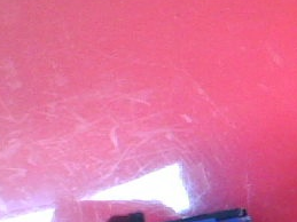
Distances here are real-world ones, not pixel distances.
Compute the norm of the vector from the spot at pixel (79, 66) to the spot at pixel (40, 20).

1.9cm

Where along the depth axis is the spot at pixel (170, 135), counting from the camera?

17.9cm

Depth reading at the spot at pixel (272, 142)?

17.9cm

